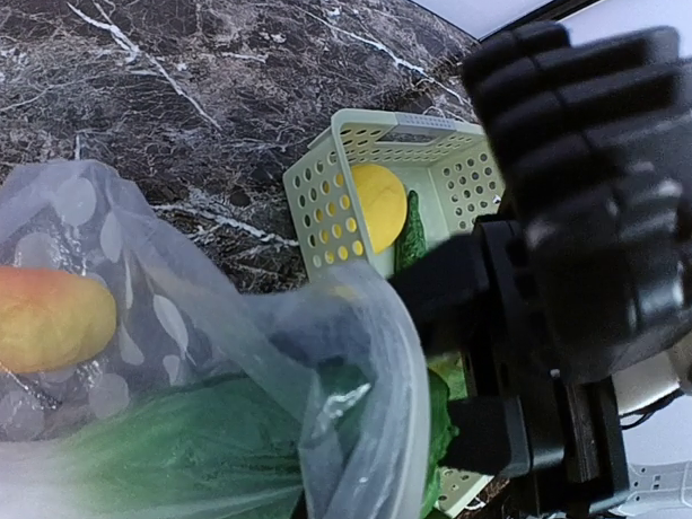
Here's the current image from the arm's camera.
(1) Which would the camera see as farther away: point (262, 67) or point (463, 493)?
a. point (463, 493)
b. point (262, 67)
Solution: b. point (262, 67)
(2) Is point (79, 240) nearer than 30 cm to the camera or not?
a. Yes
b. No
Solution: a. Yes
(3) From the camera's point of view, is point (181, 147) or point (487, 200) farther away?
a. point (181, 147)
b. point (487, 200)
Solution: b. point (487, 200)
